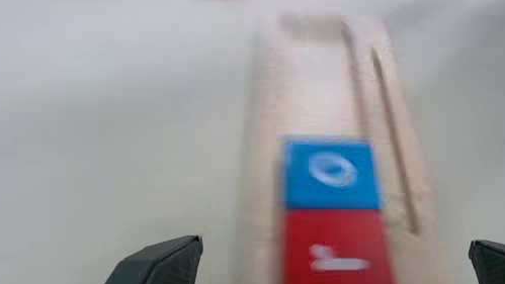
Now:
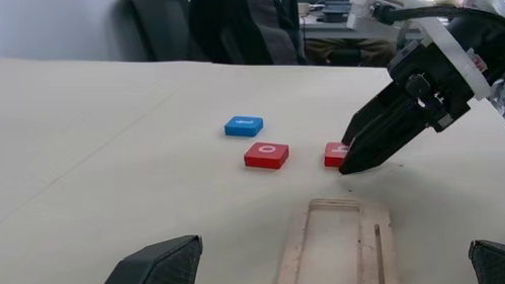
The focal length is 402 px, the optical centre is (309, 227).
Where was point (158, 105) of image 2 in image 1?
out of view
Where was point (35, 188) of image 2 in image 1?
out of view
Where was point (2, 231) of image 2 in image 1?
out of view
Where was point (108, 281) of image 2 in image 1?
on the gripper
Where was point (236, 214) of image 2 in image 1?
[178, 36]
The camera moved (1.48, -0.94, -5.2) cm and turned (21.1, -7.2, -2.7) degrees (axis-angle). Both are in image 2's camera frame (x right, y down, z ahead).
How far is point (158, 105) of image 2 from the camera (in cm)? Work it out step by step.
Same point in image 1: out of view, so can't triangulate
Depth ≈ 48.4 cm
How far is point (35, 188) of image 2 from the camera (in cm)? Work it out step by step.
Same point in image 1: out of view, so can't triangulate
Depth ≈ 30.0 cm
